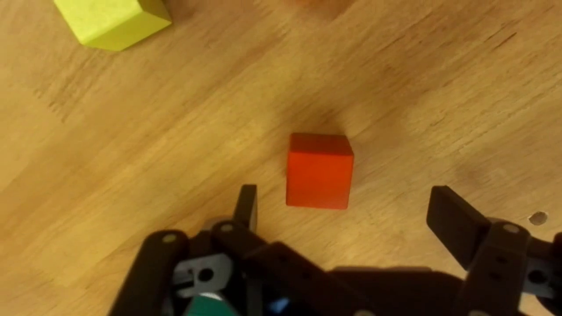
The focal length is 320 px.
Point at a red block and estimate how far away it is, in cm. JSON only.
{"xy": [321, 152], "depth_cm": 16.0}
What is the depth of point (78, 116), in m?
0.189
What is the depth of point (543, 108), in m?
0.171
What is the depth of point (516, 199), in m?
0.193
